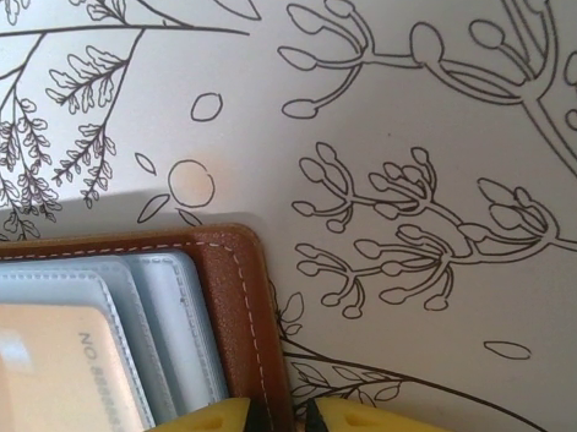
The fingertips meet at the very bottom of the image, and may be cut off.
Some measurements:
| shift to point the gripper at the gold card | Left 0.052 m, up 0.004 m. |
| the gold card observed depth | 0.099 m. |
